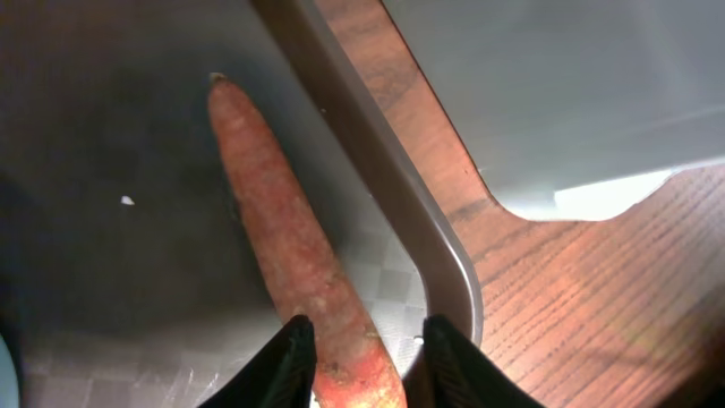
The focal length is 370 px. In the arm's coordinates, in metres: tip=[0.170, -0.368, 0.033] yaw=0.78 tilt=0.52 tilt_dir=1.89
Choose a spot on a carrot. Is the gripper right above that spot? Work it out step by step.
Carrot: at (310, 289)
Where the gripper would land: (349, 317)
Error right in the image: about -0.012 m
Error up in the image: about 0.009 m
Image right, in the arm's axes = (cos(yaw), sin(yaw)) = (cos(0.78), sin(0.78)) = (0.711, 0.703)
Image up, in the arm's axes = (-sin(yaw), cos(yaw)) = (-0.703, 0.711)
Move = error right * image right + error up * image up = -0.012 * (0.711, 0.703) + 0.009 * (-0.703, 0.711) = (-0.015, -0.002) m
Target = tip + move = (0.170, -0.368) + (-0.015, -0.002) = (0.155, -0.370) m
Length of the move = sqrt((-0.015)^2 + (-0.002)^2) = 0.015 m
Lined up (within 0.02 m)? 0.015 < 0.02, so yes
